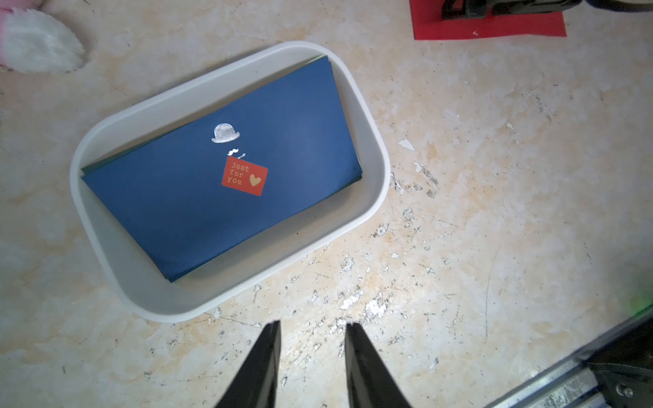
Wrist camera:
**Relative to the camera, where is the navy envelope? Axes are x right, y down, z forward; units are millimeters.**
(-114, 11, 202)

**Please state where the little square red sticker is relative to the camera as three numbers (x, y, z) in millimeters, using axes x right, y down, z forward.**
(-64, -24, 207)

